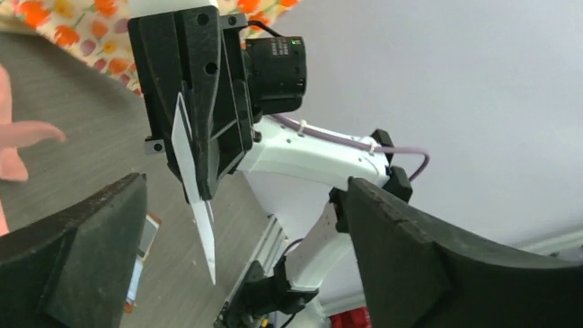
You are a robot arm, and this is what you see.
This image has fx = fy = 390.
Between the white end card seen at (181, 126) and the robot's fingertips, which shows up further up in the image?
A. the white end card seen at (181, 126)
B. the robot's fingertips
A.
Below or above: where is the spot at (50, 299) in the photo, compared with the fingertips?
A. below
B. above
A.
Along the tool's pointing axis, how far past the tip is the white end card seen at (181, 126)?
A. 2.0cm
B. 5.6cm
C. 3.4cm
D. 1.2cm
B.
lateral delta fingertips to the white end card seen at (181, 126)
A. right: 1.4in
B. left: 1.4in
B.
